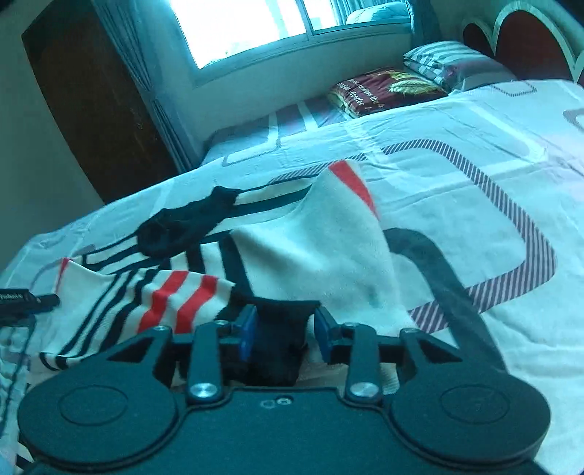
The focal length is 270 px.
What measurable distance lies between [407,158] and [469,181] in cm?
8.7

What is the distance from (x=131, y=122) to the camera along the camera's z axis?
1588mm

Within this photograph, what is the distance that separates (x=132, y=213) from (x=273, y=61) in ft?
5.047

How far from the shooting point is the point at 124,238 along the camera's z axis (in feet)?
1.189

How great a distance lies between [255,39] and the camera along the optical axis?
1483 mm

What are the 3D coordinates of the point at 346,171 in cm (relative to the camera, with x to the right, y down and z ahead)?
(5.7, -7.5, 24.9)

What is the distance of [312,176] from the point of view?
307mm

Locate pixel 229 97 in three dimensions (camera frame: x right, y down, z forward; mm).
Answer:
(-382, -1013, 1574)

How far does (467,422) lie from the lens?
0.040 m

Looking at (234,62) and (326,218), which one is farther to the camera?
(234,62)

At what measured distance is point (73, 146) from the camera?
160.4 cm

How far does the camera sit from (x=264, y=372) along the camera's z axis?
134 mm

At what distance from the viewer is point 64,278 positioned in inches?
12.01

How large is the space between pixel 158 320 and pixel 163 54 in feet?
6.114

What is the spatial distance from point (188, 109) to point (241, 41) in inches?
24.45

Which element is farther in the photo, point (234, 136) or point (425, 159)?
point (234, 136)

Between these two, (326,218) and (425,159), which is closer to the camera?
(326,218)
